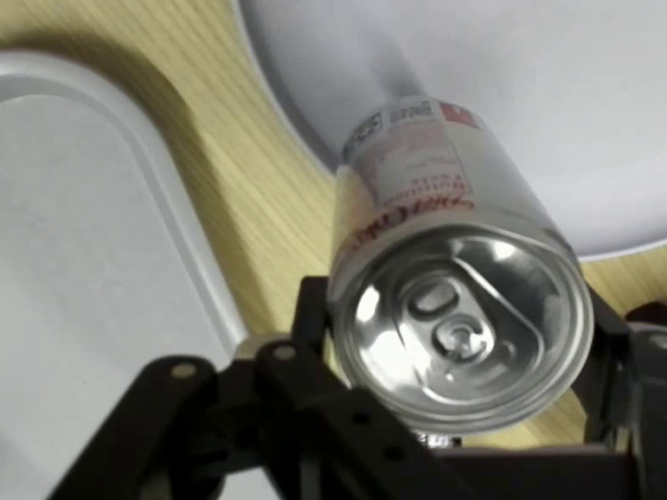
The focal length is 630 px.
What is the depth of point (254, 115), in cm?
26.4
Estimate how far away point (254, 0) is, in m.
0.231
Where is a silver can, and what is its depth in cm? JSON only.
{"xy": [460, 306], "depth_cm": 13.8}
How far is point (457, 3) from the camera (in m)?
0.239
